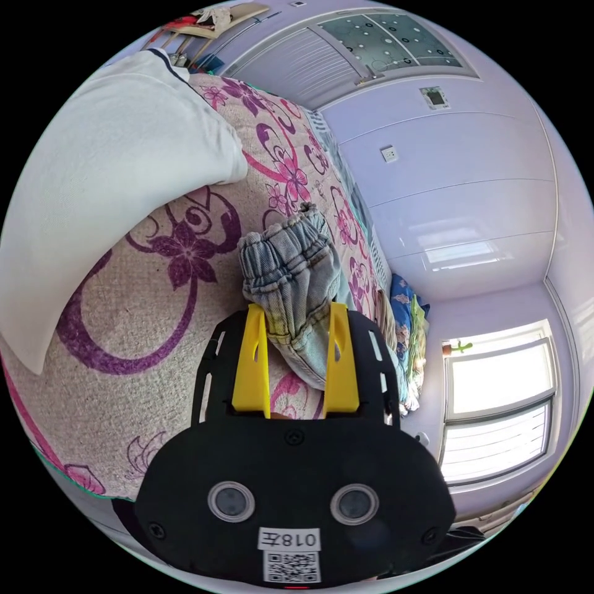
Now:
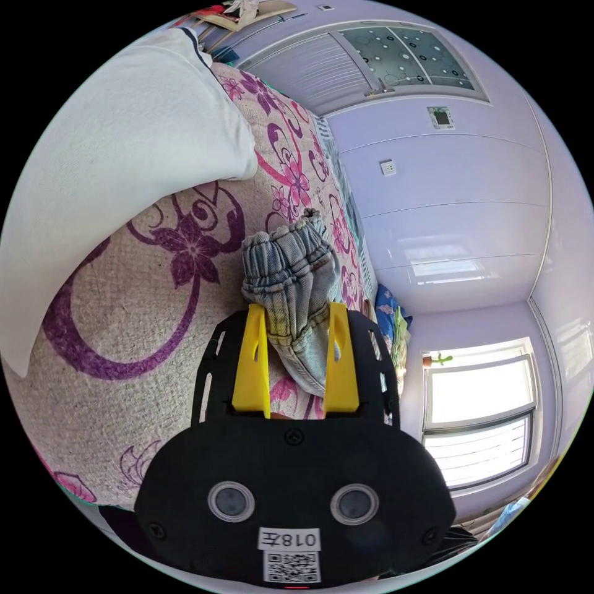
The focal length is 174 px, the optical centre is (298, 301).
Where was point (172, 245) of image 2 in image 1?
[168, 251]
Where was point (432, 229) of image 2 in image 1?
[442, 213]
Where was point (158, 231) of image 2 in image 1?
[155, 240]
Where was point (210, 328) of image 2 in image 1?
[210, 325]
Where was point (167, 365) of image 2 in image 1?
[169, 360]
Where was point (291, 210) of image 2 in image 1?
[289, 205]
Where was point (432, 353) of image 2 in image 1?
[451, 341]
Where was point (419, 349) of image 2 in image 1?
[439, 338]
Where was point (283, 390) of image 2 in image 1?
[291, 384]
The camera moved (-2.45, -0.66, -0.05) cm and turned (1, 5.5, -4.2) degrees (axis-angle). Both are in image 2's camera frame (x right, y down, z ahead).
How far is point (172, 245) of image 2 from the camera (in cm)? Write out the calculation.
Match in image 1: (168, 251)
Lens distortion: too large to triangulate
Depth by eye ≈ 13.6 cm
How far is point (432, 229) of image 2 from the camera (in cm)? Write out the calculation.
Match in image 1: (442, 213)
Lens distortion: too large to triangulate
Depth by eye ≈ 133.2 cm
